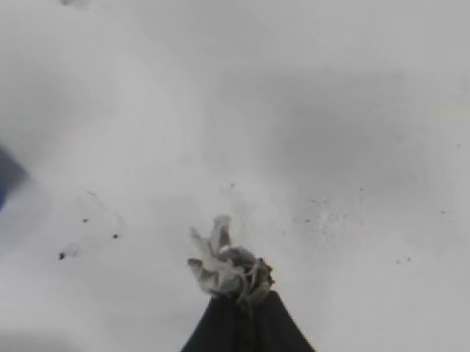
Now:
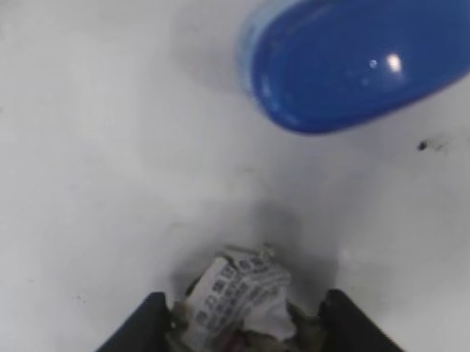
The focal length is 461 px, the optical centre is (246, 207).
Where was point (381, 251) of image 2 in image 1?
[74, 336]
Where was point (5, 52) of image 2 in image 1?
out of view
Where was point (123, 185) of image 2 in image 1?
out of view
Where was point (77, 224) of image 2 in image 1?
out of view
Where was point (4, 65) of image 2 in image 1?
out of view
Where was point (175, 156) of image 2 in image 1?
out of view
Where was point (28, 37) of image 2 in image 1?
out of view
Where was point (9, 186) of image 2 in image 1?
out of view
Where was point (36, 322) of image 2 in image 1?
out of view
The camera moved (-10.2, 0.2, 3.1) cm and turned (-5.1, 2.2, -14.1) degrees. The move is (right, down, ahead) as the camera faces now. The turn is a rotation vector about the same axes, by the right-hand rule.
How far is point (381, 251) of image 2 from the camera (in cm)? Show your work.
Same point in image 1: (74, 336)
Lens distortion: small
Corrected for the turn = (74, 336) rotated by (5.1, -2.2, 14.1) degrees = (35, 247)
Disparity in x = 35 - 381 = -346 px
Pixels from centre = 35 - 246 = -211 px
Depth = (focal length * move right - pixels from centre * move ahead) / disparity = (461 * (-10.2) - (-211) * 3.1) / (-346) = (-4702.2 - (-654.1)) / (-346) = -4048.1 / (-346) = 11.7 cm
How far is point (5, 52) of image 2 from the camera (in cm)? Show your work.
Same point in image 1: out of view, so can't triangulate
Depth by eye ~ 9.9 cm
